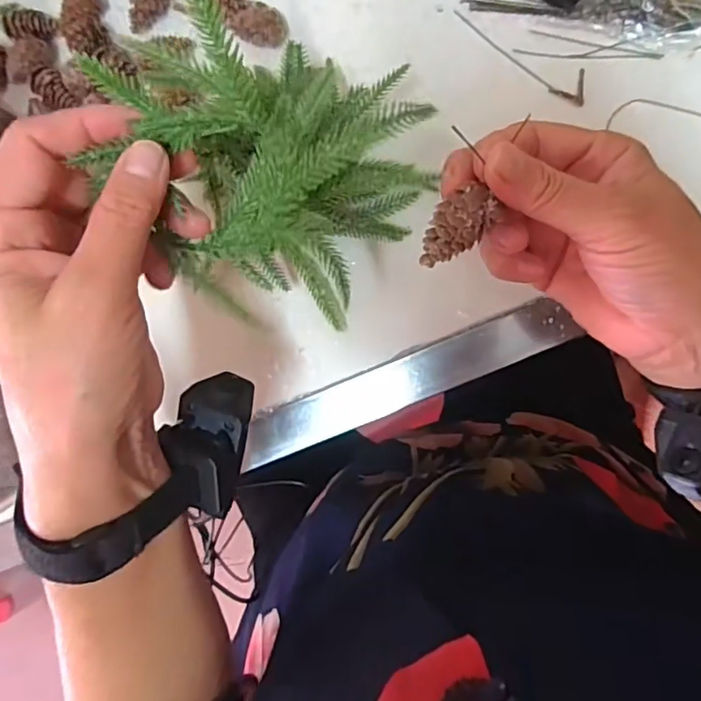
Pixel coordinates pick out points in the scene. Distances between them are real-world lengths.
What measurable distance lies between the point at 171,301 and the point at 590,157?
25.8 centimetres

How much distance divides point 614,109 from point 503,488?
0.232 metres

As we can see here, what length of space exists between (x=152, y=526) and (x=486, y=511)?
0.182m

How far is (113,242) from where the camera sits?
0.616 feet

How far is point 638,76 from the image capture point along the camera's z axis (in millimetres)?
318

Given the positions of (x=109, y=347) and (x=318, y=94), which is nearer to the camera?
(x=109, y=347)

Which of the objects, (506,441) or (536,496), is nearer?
(536,496)

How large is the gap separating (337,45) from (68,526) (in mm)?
307

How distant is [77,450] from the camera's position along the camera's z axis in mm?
194

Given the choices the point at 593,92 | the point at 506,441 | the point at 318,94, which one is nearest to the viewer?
the point at 318,94

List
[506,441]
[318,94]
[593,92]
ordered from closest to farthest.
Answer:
1. [318,94]
2. [593,92]
3. [506,441]

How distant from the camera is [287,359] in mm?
355

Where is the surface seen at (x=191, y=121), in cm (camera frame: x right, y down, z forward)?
(-5.9, -8.5, 20.0)

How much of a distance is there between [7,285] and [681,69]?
1.198 feet

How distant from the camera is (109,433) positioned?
0.199 meters

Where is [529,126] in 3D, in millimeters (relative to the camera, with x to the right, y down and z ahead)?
(73, -92, 222)

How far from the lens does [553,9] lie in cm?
32.0

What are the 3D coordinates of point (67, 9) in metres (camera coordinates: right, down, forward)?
(-0.186, -0.224, 0.347)

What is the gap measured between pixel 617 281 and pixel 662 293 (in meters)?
0.016

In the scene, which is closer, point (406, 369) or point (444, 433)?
point (406, 369)

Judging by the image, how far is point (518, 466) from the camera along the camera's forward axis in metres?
0.358

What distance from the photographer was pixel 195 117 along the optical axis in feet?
0.656

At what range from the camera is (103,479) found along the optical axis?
206mm
